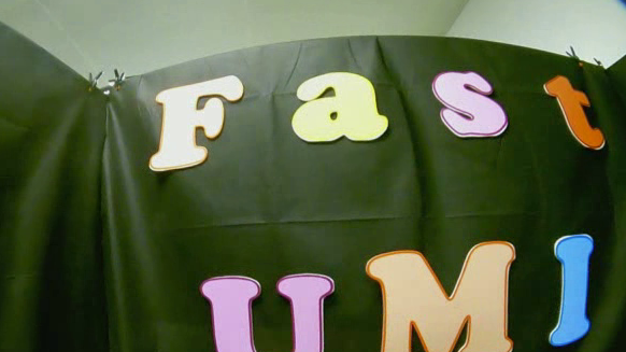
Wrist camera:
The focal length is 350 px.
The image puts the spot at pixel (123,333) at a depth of 700 mm.
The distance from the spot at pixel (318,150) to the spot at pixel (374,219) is 234 mm.
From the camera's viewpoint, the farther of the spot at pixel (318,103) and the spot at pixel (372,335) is the spot at pixel (318,103).
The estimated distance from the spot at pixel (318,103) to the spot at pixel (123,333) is 874 mm.
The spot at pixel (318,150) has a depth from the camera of 860 mm.
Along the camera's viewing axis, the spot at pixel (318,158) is 849 mm out.
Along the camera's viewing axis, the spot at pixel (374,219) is 773 mm out.
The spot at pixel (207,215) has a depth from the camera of 829 mm.
